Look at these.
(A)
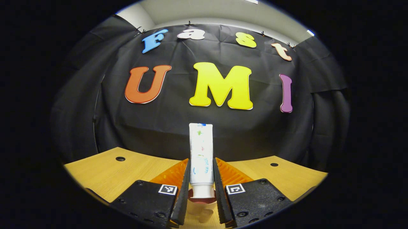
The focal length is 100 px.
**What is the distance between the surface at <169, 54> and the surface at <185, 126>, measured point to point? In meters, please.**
about 0.506 m

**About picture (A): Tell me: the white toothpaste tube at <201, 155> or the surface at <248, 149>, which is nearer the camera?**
the white toothpaste tube at <201, 155>

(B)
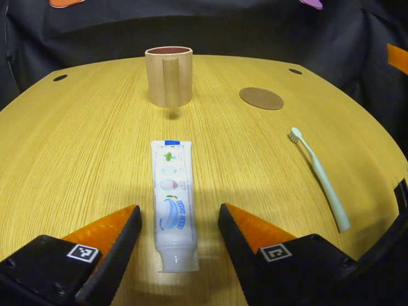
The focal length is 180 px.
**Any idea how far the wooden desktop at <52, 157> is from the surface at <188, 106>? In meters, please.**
about 0.220 m

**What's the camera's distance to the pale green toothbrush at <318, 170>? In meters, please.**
about 0.180 m

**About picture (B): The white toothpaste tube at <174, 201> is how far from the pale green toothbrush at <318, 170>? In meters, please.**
about 0.171 m

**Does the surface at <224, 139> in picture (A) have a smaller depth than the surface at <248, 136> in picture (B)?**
no

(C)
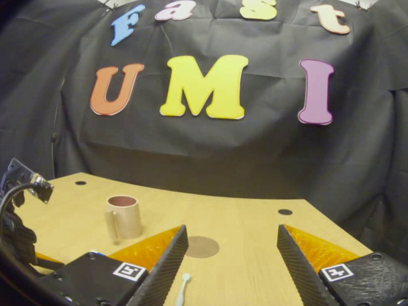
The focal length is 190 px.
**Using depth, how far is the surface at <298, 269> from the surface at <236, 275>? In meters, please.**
about 0.269 m

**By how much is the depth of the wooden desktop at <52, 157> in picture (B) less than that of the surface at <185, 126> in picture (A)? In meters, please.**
0.311 m

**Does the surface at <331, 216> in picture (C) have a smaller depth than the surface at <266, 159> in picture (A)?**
no

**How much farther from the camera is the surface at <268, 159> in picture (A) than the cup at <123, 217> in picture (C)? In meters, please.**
0.114 m

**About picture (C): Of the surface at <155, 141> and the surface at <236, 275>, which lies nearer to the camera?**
the surface at <236, 275>

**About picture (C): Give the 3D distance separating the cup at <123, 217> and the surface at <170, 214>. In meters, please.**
about 0.204 m

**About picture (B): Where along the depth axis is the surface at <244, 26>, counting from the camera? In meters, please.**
about 0.450 m

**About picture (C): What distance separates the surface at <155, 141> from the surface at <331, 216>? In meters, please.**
about 0.863 m

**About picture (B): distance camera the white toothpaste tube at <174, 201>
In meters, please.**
about 0.139 m

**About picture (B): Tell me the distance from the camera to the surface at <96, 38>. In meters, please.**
about 0.388 m

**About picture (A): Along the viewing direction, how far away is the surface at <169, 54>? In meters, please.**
about 0.492 m

